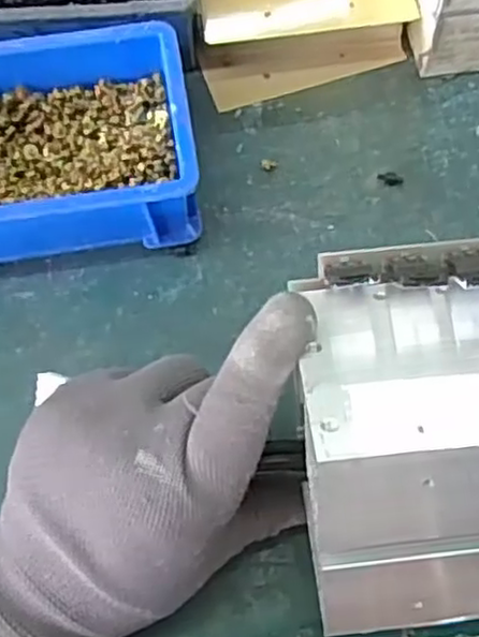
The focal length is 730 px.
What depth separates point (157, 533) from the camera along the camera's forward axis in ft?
0.769

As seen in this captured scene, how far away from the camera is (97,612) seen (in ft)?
0.818

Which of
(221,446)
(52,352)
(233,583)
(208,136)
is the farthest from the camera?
(208,136)

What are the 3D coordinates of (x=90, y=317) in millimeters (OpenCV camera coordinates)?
(-72, 0, 358)

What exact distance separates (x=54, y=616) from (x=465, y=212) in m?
0.268

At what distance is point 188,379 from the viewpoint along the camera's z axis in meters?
0.266

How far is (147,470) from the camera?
23.6 centimetres

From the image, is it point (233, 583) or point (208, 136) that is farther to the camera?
point (208, 136)

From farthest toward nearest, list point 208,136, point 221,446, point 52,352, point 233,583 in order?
point 208,136
point 52,352
point 233,583
point 221,446

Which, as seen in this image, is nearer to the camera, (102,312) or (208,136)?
(102,312)

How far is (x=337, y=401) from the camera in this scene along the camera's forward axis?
216mm

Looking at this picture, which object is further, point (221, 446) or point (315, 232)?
point (315, 232)

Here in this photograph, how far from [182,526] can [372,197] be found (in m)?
0.213

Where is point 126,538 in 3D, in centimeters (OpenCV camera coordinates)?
(-3.7, 7.2, 23.7)

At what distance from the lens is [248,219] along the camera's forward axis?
0.376m

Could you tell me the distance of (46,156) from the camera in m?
0.367

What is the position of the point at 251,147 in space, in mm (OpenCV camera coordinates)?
(7, -92, 392)

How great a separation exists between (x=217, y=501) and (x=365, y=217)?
192 mm

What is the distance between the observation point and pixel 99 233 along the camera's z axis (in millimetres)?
365

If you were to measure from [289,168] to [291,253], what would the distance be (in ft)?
0.166

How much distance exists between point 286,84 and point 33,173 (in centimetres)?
14.7

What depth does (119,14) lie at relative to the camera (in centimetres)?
36.6

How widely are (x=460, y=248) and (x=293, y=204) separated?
5.22 inches
